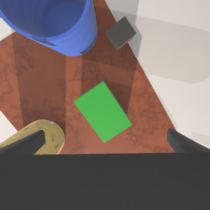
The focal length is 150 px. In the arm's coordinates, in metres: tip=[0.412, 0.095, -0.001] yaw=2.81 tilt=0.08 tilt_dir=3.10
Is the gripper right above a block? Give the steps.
Block: pixel (103, 111)
Spot straight below the gripper: (105, 115)
Gap right in the picture ≈ -0.003 m
Gap up in the picture ≈ 0.004 m
Picture right, in the arm's axes = (cos(yaw), sin(yaw)) = (cos(2.81), sin(2.81)) = (-0.946, 0.326)
Picture up, in the arm's axes = (-sin(yaw), cos(yaw)) = (-0.326, -0.946)
Move = gap right · picture right + gap up · picture up = -0.003 · (-0.946, 0.326) + 0.004 · (-0.326, -0.946) = (0.002, -0.005) m
Target = tip + move = (0.412, 0.095) + (0.002, -0.005) = (0.414, 0.090) m
Distance to move = √(0.002² + (-0.005)²) = 0.005 m
Lined up (within 0.02 m)? 0.005 < 0.02, so yes
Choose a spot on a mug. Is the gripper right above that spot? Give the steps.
Mug: pixel (50, 22)
Spot straight below the gripper: (105, 115)
Gap right in the picture ≈ -0.076 m
Gap up in the picture ≈ 0.127 m
Picture right, in the arm's axes = (cos(yaw), sin(yaw)) = (cos(2.81), sin(2.81)) = (-0.946, 0.326)
Picture up, in the arm's axes = (-sin(yaw), cos(yaw)) = (-0.326, -0.946)
Move = gap right · picture right + gap up · picture up = -0.076 · (-0.946, 0.326) + 0.127 · (-0.326, -0.946) = (0.030, -0.145) m
Target = tip + move = (0.412, 0.095) + (0.030, -0.145) = (0.442, -0.050) m
Distance to move = √(0.030² + (-0.145)²) = 0.148 m
Lined up (within 0.02 m)? 0.148 ≥ 0.02, so no
